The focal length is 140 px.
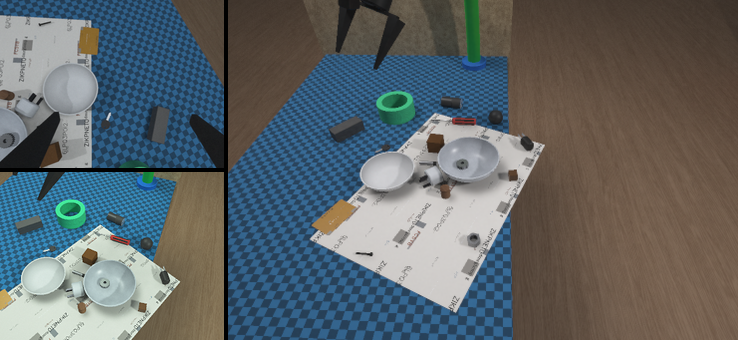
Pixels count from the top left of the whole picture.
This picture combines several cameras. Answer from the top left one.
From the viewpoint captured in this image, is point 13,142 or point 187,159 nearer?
point 13,142

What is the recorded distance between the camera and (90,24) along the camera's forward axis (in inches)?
16.47

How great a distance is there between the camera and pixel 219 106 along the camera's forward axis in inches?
16.33

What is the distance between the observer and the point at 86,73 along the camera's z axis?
1.189ft

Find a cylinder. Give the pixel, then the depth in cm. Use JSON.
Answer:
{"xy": [6, 95], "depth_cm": 31.7}

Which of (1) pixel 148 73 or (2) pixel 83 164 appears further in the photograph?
(1) pixel 148 73

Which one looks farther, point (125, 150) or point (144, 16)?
point (144, 16)

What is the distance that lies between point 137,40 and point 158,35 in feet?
0.243

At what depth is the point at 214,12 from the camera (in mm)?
1467

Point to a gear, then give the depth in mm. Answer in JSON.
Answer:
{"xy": [9, 140], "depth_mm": 309}

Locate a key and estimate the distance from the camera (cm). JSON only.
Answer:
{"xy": [106, 123], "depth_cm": 35.7}

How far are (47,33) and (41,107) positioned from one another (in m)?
0.206

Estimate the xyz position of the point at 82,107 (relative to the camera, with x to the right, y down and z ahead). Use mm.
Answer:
(-72, 58, 342)

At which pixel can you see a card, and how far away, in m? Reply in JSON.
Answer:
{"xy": [88, 41], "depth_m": 0.404}

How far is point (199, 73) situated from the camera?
1.417 feet

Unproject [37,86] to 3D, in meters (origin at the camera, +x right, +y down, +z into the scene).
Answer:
(-0.191, 0.008, 0.357)

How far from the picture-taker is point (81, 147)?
1.109ft

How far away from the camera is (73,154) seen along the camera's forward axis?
332 millimetres

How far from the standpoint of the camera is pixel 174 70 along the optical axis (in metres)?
0.422

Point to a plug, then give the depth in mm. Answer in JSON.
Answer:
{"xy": [28, 106], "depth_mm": 313}

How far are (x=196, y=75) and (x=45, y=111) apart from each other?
445mm

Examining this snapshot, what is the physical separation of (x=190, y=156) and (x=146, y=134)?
0.130 meters

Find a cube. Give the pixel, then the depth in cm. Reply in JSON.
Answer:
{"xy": [52, 155], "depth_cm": 29.4}
